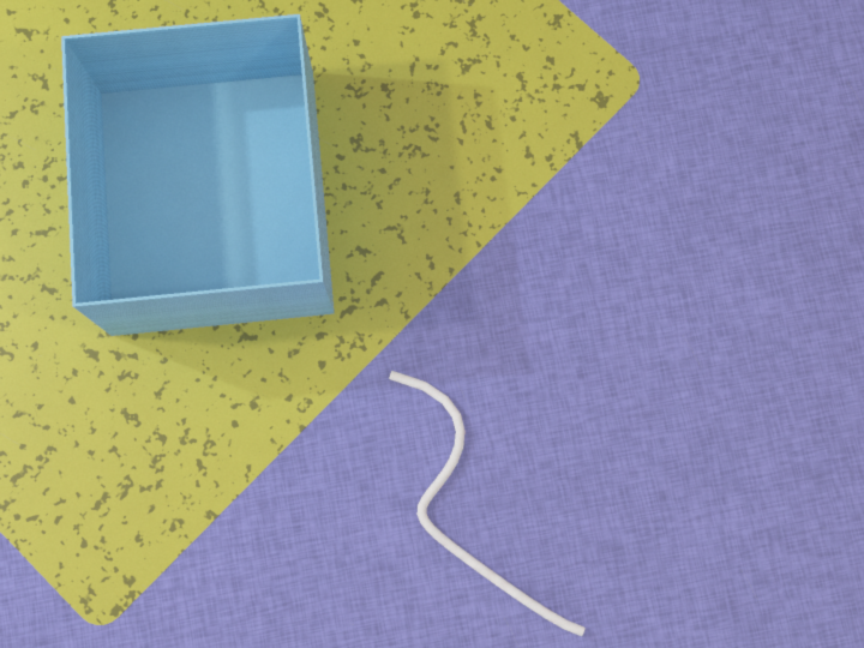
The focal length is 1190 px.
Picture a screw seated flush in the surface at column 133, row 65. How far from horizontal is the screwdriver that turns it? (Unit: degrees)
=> Around 0°
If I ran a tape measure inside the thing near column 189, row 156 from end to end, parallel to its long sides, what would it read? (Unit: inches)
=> Around 7.2 inches
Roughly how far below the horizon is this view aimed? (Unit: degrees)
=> Around 78°
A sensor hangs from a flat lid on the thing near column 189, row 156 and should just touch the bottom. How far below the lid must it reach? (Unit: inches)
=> Around 3.6 inches
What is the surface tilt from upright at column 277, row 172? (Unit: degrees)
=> Around 90°
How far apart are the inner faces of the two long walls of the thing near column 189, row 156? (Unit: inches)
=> Around 6.1 inches
